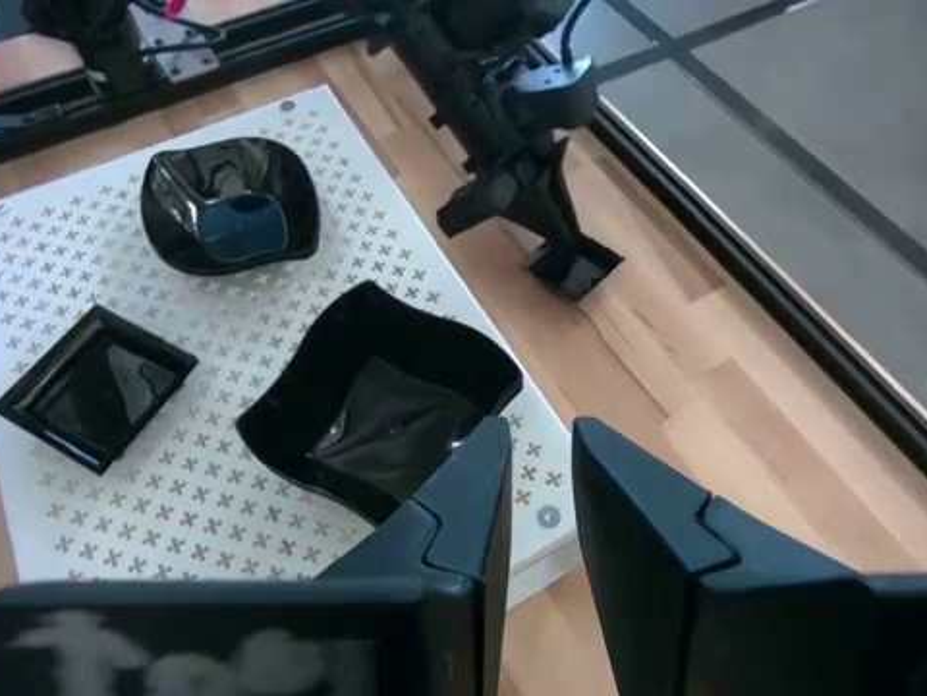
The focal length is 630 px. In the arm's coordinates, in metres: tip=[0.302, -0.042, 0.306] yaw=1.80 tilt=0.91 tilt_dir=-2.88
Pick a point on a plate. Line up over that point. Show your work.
Plate: at (570, 269)
Where the gripper would land: (532, 648)
Gap right in the picture ≈ 0.037 m
Gap up in the picture ≈ 0.276 m
Picture right, in the arm's axes = (cos(yaw), sin(yaw)) = (cos(1.80), sin(1.80)) = (-0.227, 0.974)
Picture up, in the arm's axes = (-sin(yaw), cos(yaw)) = (-0.974, -0.227)
Move = gap right × picture right + gap up × picture up = 0.037 × (-0.227, 0.974) + 0.276 × (-0.974, -0.227) = (-0.277, -0.027) m
Goal = tip + move = (0.302, -0.042) + (-0.277, -0.027) = (0.025, -0.069) m
Distance to move = √((-0.277)² + (-0.027)²) = 0.278 m
Lined up to begin with (within 0.02 m)? 0.278 ≥ 0.02, so no
